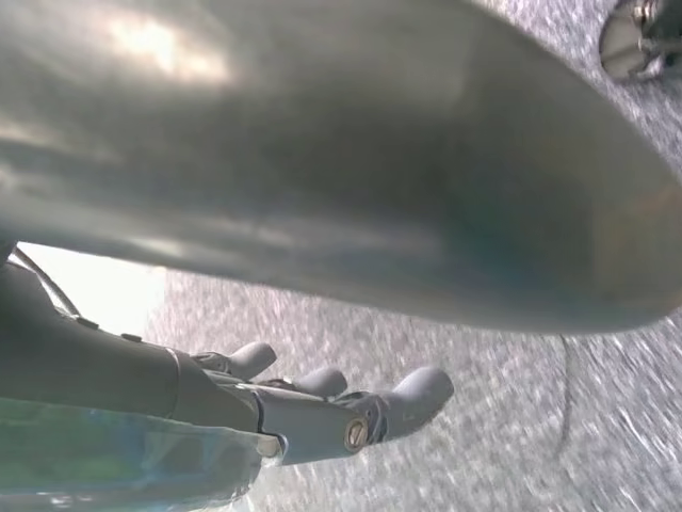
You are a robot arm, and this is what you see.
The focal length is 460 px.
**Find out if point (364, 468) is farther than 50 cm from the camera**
yes

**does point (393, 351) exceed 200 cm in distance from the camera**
no

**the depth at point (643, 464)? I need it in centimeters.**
49.0

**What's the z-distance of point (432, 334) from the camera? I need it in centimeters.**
69.6

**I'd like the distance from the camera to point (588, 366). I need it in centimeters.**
53.7

